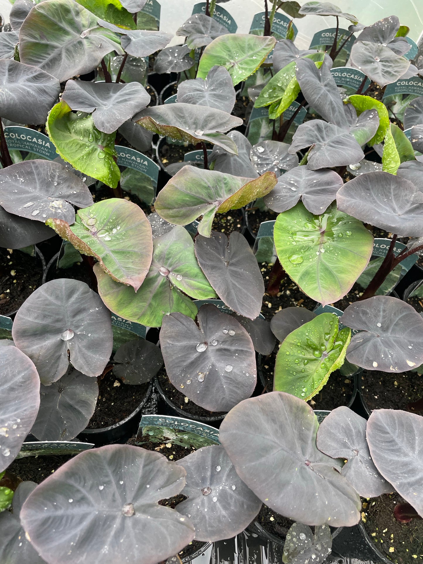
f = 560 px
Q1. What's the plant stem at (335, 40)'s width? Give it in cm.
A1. roughly 0.7 centimetres

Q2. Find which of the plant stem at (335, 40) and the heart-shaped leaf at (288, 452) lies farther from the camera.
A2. It's the plant stem.

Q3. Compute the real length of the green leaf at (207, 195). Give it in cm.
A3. Approximately 12.8 centimetres.

